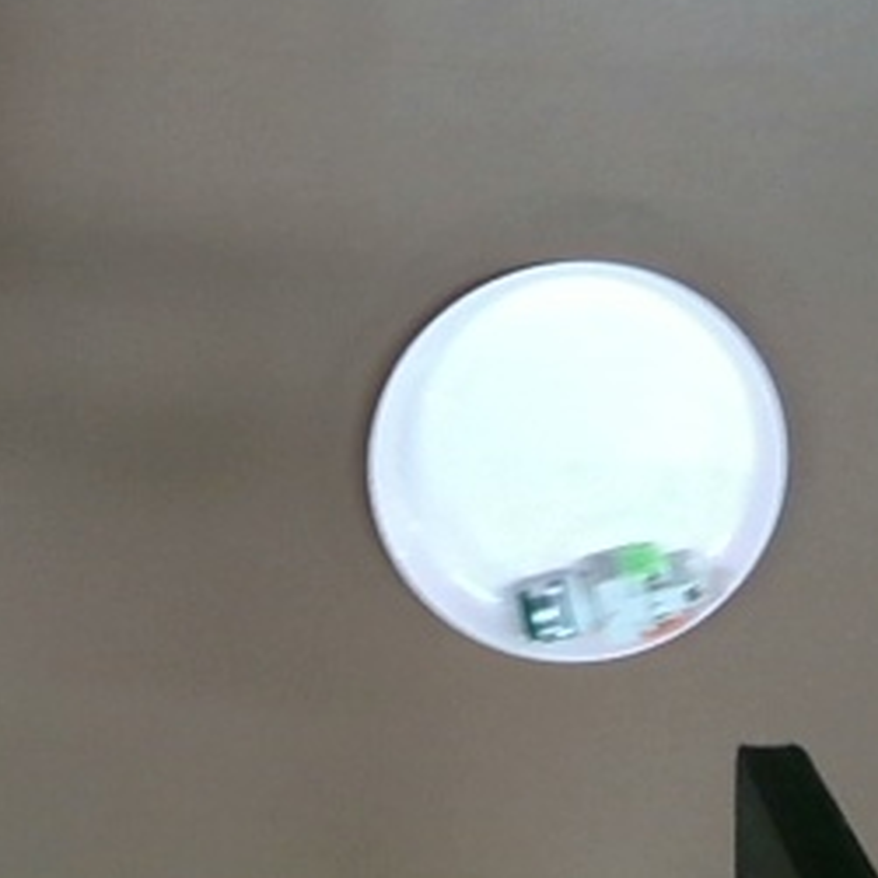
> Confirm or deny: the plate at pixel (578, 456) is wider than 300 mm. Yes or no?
no
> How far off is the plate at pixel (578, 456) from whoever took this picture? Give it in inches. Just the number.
24.4
